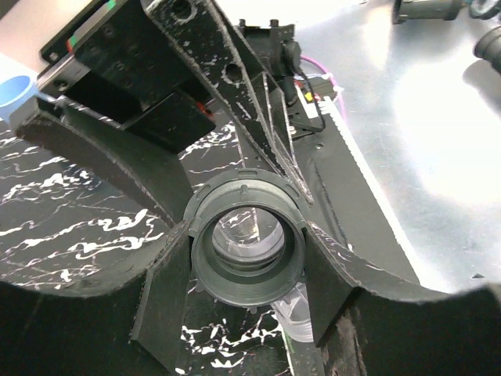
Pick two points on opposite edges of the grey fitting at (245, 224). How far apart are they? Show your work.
Actual size ≈ 6.6 cm
Edge pixels: (238, 306), (250, 169)
Size in pixels = √((250 - 238)² + (306 - 169)²) = 138 px
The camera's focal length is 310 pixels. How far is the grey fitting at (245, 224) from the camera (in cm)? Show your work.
Distance from the camera = focal length × actual size / size in pixels = 310 × 6.6 / 138 = 14.8 cm
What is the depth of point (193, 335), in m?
0.355
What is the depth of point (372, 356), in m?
0.067
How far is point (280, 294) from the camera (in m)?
0.144
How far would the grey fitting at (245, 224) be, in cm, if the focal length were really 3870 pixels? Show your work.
Distance from the camera = focal length × actual size / size in pixels = 3870 × 6.6 / 138 = 185.1 cm
